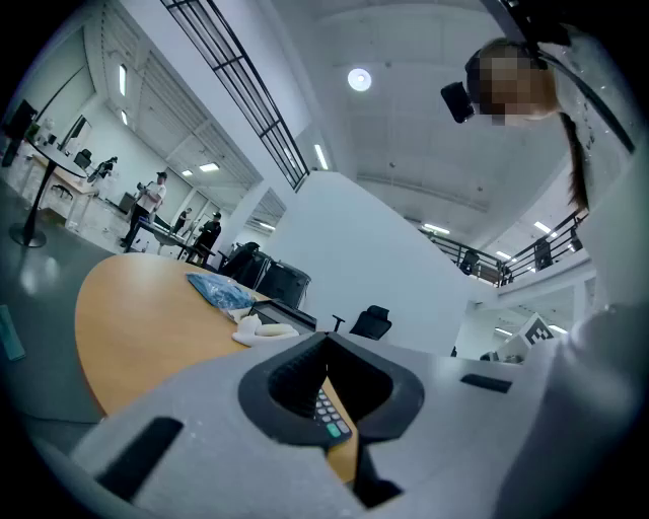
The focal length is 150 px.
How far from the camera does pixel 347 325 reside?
7.602 feet

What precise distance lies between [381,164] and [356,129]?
5.025 feet

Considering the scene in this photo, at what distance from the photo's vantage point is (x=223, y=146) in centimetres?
246.2

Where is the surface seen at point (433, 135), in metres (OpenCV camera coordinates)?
(2.927, -3.381, 2.982)

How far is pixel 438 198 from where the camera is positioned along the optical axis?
4533 millimetres

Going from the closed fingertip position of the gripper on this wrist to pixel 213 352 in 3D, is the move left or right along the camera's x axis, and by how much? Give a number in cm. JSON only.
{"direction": "left", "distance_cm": 21.8}

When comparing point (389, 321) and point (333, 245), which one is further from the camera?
point (333, 245)

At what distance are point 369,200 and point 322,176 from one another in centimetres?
150.0

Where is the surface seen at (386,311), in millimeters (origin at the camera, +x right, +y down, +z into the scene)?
(875, 765, 2063)

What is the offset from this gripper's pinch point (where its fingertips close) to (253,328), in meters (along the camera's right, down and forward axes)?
(-0.183, 0.115, 0.219)

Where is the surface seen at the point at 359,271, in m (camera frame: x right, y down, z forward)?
(0.566, 0.210, 2.563)

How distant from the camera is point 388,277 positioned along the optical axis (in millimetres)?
2410

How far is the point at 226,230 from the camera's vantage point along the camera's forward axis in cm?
249.9

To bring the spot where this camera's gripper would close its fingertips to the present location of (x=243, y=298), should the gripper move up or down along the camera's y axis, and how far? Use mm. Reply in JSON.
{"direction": "down", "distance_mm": 93}

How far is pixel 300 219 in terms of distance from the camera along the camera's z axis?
10.880 ft

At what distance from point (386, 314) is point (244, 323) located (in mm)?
2132

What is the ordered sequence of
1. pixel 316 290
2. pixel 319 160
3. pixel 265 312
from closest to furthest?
pixel 265 312 < pixel 316 290 < pixel 319 160

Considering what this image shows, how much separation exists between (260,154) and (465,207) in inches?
253.32

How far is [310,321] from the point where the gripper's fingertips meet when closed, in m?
0.483

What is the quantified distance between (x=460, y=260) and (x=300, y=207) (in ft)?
16.074

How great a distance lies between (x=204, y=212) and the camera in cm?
468.0

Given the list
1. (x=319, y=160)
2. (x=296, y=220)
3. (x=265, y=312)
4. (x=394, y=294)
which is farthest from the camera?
(x=319, y=160)

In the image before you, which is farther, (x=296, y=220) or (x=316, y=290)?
(x=296, y=220)

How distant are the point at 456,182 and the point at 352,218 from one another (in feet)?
13.793

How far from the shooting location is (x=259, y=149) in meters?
2.436

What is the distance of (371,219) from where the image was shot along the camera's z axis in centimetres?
282.3

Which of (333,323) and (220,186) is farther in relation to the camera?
(220,186)
